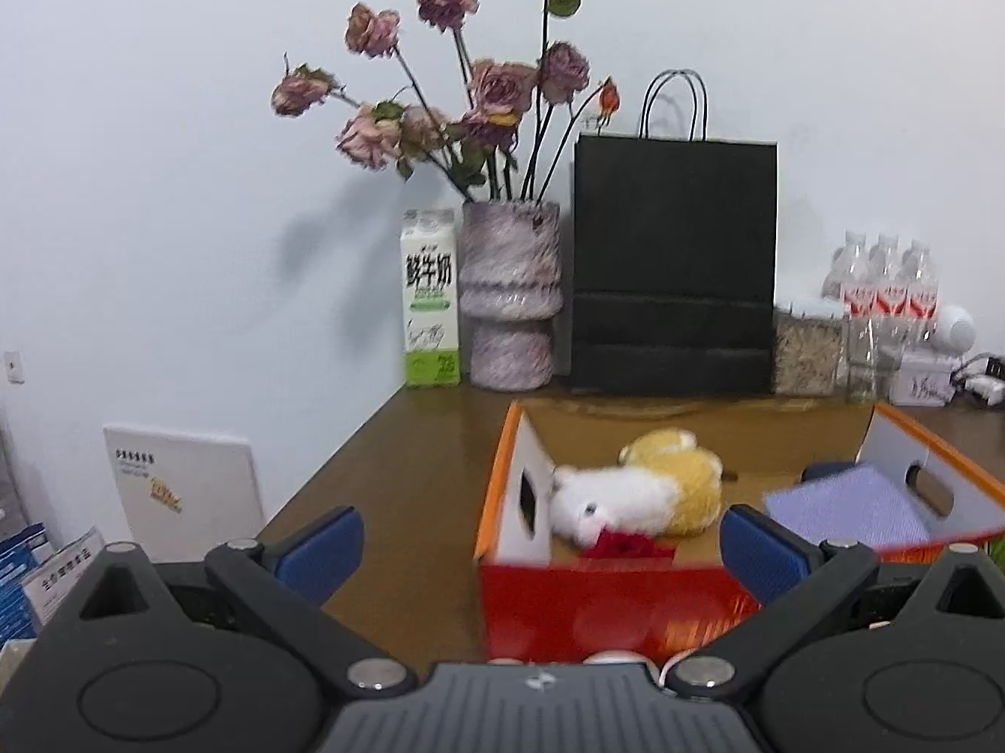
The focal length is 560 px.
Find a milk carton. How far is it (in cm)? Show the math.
Position in the image: (428, 229)
Opposite edges: (402, 298), (456, 296)
Span in pixels = sqrt((456 - 402)^2 + (298 - 296)^2) = 54 px
Real span ≈ 7.1 cm
Depth = focal length * real span / span in pixels = 560 * 7.1 / 54 = 73.6 cm
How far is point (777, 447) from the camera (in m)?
0.456
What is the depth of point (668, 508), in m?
0.358
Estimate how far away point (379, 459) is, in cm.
51.2
